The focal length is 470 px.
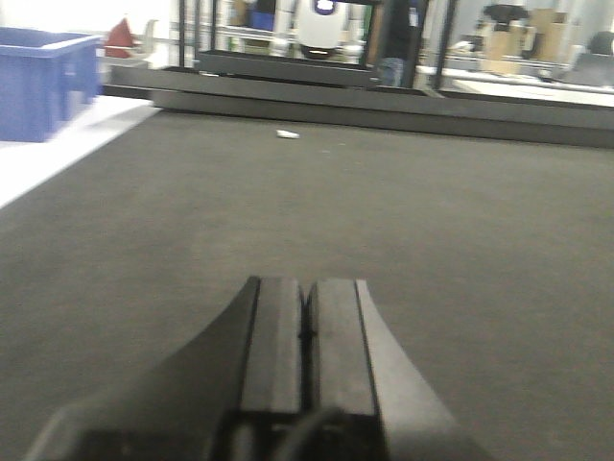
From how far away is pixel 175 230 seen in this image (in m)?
0.491

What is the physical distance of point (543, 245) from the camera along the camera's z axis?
1.768 feet

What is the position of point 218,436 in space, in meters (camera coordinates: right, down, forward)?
(-0.010, 0.029, 0.061)

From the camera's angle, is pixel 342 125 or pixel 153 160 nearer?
pixel 153 160

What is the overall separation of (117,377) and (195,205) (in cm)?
28.7

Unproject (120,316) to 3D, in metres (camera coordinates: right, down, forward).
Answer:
(-0.128, 0.079, 0.349)

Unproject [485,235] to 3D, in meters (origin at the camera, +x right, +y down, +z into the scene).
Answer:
(0.220, 0.031, 0.550)

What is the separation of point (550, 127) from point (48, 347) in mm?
1026

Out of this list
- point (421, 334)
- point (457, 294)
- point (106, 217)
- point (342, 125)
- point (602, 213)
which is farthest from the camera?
point (342, 125)

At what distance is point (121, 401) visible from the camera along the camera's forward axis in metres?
0.068

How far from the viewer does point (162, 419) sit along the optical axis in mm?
64

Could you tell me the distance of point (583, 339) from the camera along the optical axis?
1.229ft

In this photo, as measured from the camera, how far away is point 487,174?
0.784 metres

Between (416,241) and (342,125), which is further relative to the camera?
(342,125)

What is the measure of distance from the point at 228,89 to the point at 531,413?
844 mm

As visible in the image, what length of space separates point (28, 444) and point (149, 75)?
86.2 cm

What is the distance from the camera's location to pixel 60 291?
37.2 centimetres

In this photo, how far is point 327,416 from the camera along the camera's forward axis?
0.073 m

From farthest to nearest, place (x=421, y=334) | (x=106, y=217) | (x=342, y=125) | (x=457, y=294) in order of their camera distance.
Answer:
(x=342, y=125) > (x=106, y=217) > (x=457, y=294) > (x=421, y=334)

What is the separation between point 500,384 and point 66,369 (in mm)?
278

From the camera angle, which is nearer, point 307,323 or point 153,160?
point 307,323

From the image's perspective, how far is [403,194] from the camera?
0.653 meters

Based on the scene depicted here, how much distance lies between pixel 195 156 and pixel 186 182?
12.2 centimetres
